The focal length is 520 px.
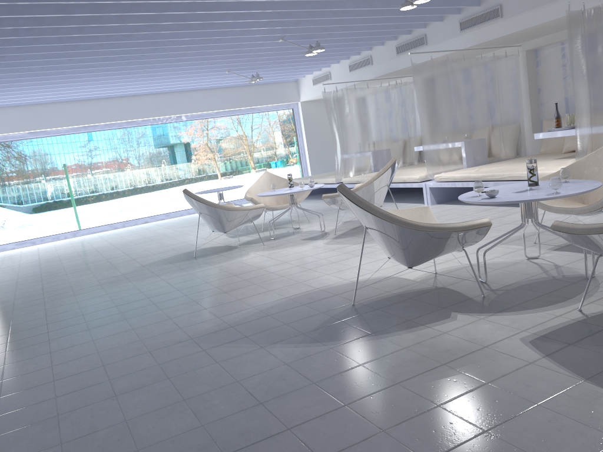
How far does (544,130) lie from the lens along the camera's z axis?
7351 millimetres

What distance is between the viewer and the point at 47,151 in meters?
10.9

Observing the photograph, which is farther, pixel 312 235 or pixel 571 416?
pixel 312 235

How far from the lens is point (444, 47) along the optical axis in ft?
24.5

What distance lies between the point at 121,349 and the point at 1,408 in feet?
2.31

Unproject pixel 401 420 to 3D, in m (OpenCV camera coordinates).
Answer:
(0.36, 0.69, 1.86)

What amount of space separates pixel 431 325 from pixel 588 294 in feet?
2.91

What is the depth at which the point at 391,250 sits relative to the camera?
311cm

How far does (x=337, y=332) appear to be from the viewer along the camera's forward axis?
282 cm

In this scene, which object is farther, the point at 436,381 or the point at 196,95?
the point at 196,95

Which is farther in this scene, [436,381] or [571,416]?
[436,381]

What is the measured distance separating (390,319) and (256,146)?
34.7 ft

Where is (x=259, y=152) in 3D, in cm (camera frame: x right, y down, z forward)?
(-104, -184, 1308)

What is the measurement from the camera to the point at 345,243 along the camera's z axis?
17.2 feet

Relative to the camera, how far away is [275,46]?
7389 millimetres

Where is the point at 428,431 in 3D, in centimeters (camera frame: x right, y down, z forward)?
(43, 69, 177)

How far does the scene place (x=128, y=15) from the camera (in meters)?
5.15

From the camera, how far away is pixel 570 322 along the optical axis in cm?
248

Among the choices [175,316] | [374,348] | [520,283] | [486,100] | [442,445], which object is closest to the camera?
[442,445]

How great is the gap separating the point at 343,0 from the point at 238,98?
5.33 metres

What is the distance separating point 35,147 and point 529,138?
30.8ft

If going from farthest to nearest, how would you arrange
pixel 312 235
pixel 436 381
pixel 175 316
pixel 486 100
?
1. pixel 486 100
2. pixel 312 235
3. pixel 175 316
4. pixel 436 381

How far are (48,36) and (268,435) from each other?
483cm
